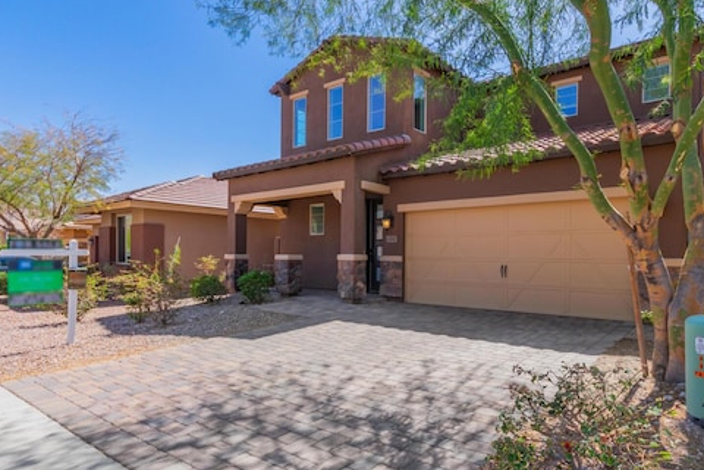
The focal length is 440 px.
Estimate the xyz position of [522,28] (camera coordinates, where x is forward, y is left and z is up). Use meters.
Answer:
(6.58, -2.60, 3.10)

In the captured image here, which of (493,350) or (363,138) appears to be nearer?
(493,350)

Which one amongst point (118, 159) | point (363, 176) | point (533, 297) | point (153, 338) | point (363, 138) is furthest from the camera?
point (118, 159)

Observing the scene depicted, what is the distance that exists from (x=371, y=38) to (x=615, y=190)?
18.6 feet

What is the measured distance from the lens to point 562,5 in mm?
6572

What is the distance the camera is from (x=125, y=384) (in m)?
5.54

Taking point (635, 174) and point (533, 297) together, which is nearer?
point (635, 174)

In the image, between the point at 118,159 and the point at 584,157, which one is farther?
the point at 118,159

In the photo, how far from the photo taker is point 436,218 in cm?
1151

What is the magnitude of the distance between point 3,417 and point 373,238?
1017cm

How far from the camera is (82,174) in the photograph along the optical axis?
16.5m

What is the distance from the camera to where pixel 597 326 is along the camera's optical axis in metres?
8.14

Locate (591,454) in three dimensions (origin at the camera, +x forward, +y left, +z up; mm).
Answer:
(2177, -1296, -1184)

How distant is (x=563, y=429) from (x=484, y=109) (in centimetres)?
503

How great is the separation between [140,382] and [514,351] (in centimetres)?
520

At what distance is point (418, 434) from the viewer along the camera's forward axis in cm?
375

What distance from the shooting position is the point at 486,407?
14.0 feet

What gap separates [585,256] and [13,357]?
10.5 metres

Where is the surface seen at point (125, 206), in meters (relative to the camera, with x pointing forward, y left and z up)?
(16.77, 8.13, 0.98)

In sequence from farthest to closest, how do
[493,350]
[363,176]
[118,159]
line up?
[118,159], [363,176], [493,350]

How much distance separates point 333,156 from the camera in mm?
11802

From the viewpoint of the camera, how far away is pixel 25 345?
316 inches

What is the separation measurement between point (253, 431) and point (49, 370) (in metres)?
4.01
